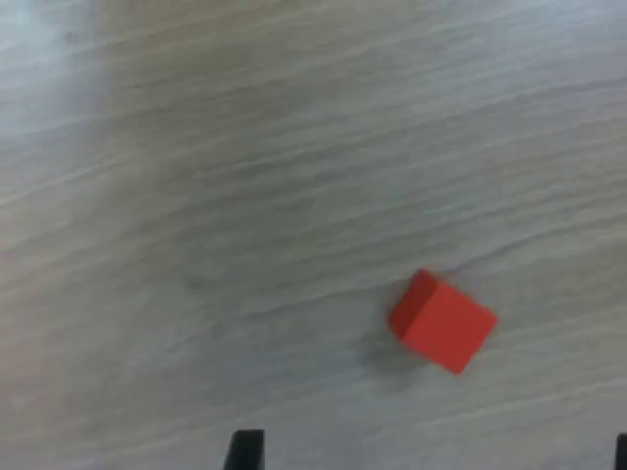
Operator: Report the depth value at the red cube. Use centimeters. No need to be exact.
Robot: 21 cm
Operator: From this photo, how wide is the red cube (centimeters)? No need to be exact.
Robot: 3 cm
